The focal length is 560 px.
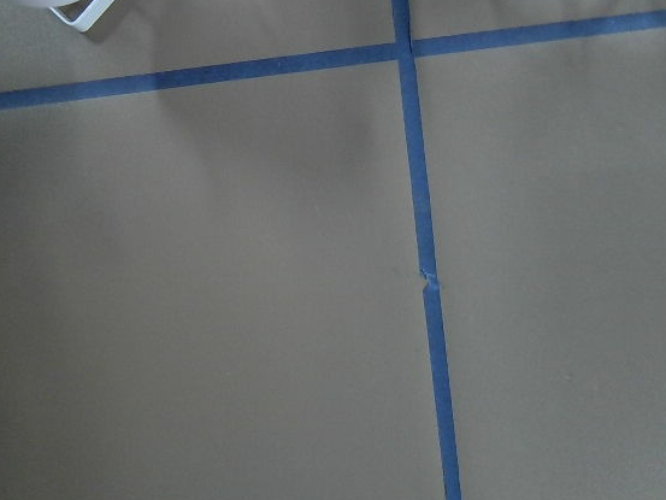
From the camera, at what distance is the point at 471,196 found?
0.330m

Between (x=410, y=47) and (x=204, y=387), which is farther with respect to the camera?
(x=204, y=387)

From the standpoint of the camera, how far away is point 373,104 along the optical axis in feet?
1.067

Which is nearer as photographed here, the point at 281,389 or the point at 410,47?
the point at 410,47

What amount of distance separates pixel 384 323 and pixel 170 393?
0.138 meters

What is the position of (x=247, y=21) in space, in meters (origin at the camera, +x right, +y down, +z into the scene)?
(-0.049, -0.132, 0.322)

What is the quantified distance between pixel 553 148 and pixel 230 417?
25.1cm

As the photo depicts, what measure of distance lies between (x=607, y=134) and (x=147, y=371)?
30.8cm

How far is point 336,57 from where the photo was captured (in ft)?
1.059

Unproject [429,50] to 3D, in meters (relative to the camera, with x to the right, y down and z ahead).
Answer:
(0.056, -0.116, 0.321)

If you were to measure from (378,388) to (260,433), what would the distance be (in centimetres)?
7.8

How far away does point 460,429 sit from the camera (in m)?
0.344

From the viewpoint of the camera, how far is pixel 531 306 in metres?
0.335

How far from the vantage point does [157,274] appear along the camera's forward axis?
0.337 meters

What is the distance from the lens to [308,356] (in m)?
0.341

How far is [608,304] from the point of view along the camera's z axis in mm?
334

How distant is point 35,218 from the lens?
0.335 meters

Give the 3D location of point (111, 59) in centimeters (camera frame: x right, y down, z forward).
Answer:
(-12.9, -11.1, 32.5)

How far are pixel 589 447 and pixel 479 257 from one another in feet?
0.447

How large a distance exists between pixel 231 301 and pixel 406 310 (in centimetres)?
10.5

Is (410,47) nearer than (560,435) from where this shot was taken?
Yes
